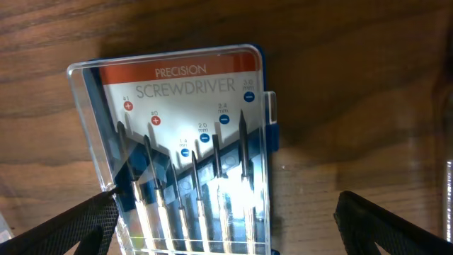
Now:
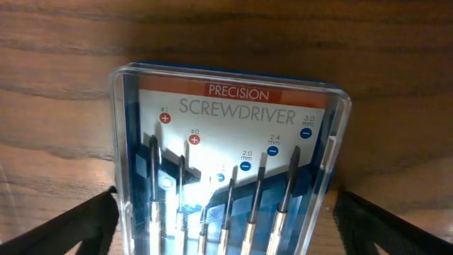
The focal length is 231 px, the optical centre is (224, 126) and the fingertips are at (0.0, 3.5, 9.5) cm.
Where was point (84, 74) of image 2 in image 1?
[51, 91]
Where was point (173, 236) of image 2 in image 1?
[157, 213]
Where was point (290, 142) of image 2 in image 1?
[237, 107]
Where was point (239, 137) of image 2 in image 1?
[192, 111]
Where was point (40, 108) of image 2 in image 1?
[24, 127]
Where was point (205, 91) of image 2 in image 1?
[153, 75]
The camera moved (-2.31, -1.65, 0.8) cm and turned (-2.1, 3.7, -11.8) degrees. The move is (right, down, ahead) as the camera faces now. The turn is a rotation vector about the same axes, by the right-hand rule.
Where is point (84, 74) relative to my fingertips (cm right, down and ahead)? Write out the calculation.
Same point in image 1: (51, 91)
Lens distortion: small
With the camera's turn undone = (51, 91) rotated by (2.1, -3.7, 11.8) degrees = (37, 42)
Disparity in x = 37 - 84 = -47 px
Pixels from centre = 37 - 224 = -187 px
Depth = (focal length · move right - pixels from centre · move ahead) / disparity = (231 · (-2.31) - (-187) · 0.8) / (-47) = (-533.61 - (-149.6)) / (-47) = -384.01 / (-47) = 8.2 cm
Right of the camera = (x - centre x) · depth / focal length = (84 - 224) · 8.2 / 231 = -5.0 cm
Down from the camera = (y - centre y) · depth / focal length = (74 - 126) · 8.2 / 231 = -1.8 cm
From the fingertips = (right, down, depth) - fingertips = (-5.0, -1.8, 8.2) - (0.0, 3.5, 9.5) = (-5.0, -5.3, -1.3) cm
Between the fingers? no
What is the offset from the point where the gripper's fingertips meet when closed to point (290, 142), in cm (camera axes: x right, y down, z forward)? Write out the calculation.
Same point in image 1: (237, 107)
Lens distortion: small
With the camera's turn undone = (237, 107) rotated by (2.1, -3.7, 11.8) degrees = (227, 100)
Disparity in x = 227 - 290 = -63 px
Pixels from centre = 227 - 224 = 3 px
Depth = (focal length · move right - pixels from centre · move ahead) / disparity = (231 · (-2.31) - 3 · 0.8) / (-63) = (-533.61 - 2.4) / (-63) = -536.01 / (-63) = 8.5 cm
Right of the camera = (x - centre x) · depth / focal length = (290 - 224) · 8.5 / 231 = 2.4 cm
Down from the camera = (y - centre y) · depth / focal length = (142 - 126) · 8.5 / 231 = 0.6 cm
From the fingertips = (right, down, depth) - fingertips = (2.4, 0.6, 8.5) - (0.0, 3.5, 9.5) = (2.4, -2.9, -1.0) cm
Between the fingers? no
